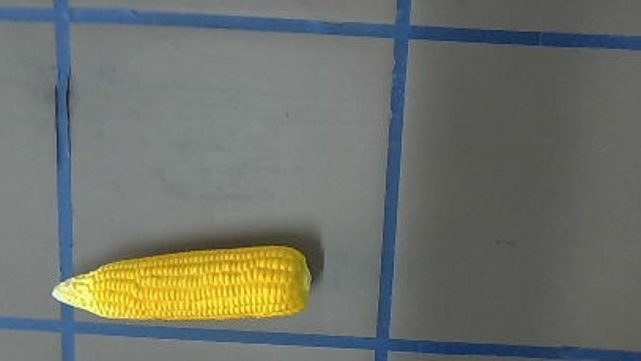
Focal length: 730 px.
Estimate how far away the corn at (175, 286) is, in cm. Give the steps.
Physical span ~ 18.7 cm
Opposite edges: (52, 294), (309, 279)
Span in the image = sqrt((309 - 52)**2 + (294 - 279)**2) = 257 px
Distance = focal length * physical span / span in the image = 730 * 18.7 / 257 = 53.1 cm
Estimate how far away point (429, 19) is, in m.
0.510
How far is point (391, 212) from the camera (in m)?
0.535
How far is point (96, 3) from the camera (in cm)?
50.9
